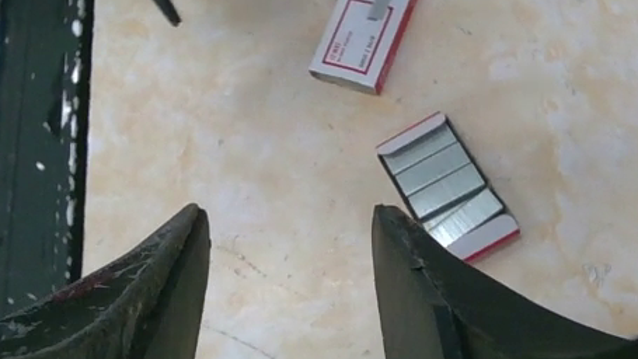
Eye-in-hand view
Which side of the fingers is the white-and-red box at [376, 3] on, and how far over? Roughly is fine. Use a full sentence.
The lateral move that lines the hand up with the white-and-red box at [376, 3] is 4 cm to the right.

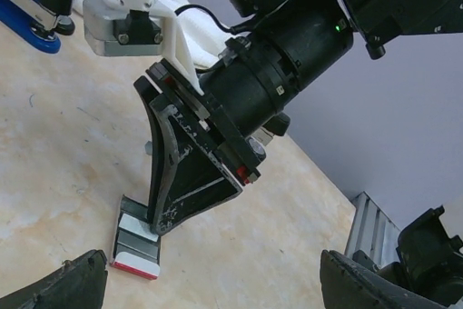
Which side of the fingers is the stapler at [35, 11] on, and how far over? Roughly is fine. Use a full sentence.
The lateral move that lines the hand up with the stapler at [35, 11] is 17 cm to the left.

